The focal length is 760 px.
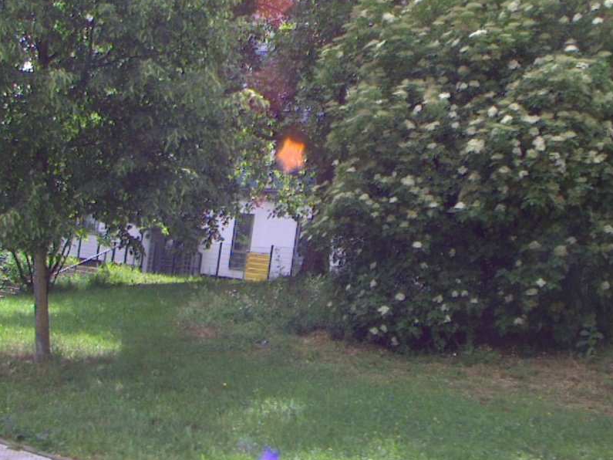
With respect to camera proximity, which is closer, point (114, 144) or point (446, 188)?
point (114, 144)

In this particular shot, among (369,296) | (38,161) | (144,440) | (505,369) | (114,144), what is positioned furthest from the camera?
(369,296)

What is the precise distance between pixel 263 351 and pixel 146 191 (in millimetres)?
4250

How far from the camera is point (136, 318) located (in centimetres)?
1485

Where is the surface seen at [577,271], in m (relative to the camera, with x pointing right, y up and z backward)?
(3.94, -0.61, -11.49)

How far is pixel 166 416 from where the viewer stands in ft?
23.8

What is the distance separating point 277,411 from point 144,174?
2977 mm

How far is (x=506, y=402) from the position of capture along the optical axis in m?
9.03

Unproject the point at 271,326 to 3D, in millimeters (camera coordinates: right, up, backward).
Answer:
(-654, -1738, -14165)

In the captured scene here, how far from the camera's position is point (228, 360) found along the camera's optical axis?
35.8 feet

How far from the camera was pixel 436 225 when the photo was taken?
11446 mm

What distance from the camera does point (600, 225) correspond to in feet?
35.1

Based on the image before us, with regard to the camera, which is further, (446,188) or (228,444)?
(446,188)

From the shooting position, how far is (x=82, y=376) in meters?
8.93

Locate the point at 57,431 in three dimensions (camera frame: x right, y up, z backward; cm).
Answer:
(-214, -165, -625)

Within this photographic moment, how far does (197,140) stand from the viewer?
8524 mm

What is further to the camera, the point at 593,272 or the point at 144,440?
the point at 593,272

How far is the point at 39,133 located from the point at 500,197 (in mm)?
6112

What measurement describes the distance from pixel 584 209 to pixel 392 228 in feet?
8.63

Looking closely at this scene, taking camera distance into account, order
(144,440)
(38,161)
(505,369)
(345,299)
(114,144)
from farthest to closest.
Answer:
(345,299) > (505,369) > (38,161) > (114,144) > (144,440)

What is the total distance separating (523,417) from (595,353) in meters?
3.83

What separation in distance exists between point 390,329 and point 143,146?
5047 mm

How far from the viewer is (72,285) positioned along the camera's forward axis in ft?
76.3
